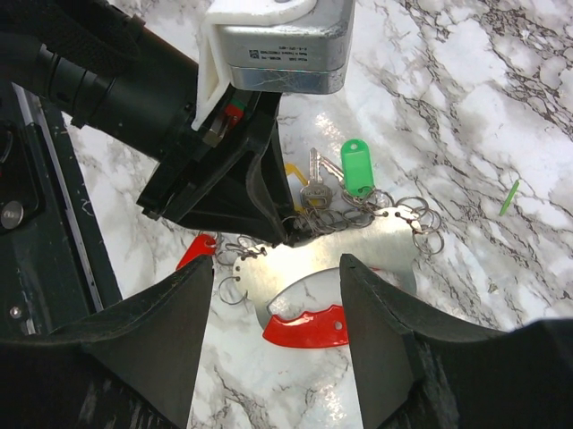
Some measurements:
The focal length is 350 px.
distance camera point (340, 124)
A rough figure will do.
about 12 inches

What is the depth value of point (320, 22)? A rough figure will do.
about 4 inches

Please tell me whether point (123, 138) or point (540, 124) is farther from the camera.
point (540, 124)

